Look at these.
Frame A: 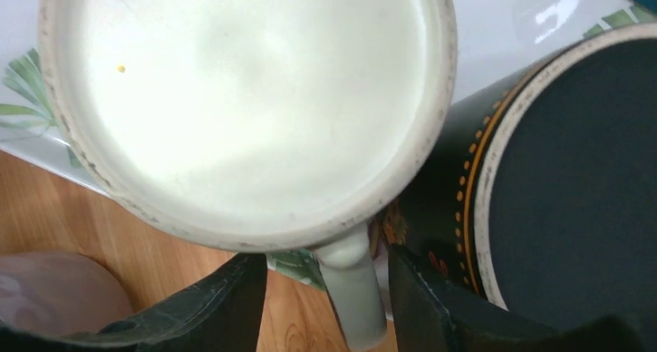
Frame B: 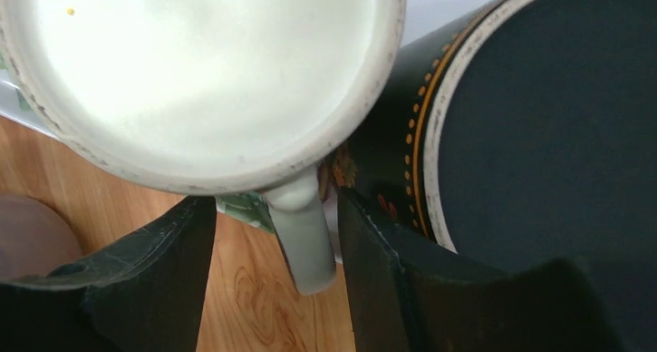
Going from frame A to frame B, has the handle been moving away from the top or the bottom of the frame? the bottom
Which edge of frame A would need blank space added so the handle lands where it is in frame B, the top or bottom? bottom
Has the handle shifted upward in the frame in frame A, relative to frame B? no
